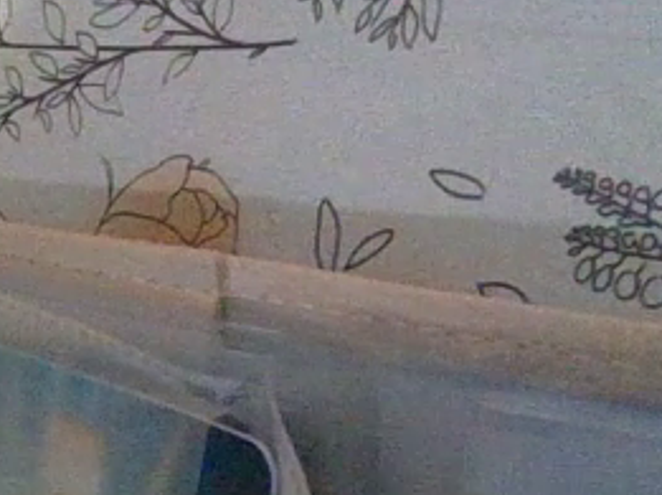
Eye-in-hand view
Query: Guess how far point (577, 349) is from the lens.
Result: 8.7 cm
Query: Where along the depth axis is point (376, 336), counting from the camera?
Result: 9.3 cm
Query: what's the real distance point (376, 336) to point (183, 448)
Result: 2.1 cm
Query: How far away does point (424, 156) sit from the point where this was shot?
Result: 9.6 cm
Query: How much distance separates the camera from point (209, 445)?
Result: 8.5 cm
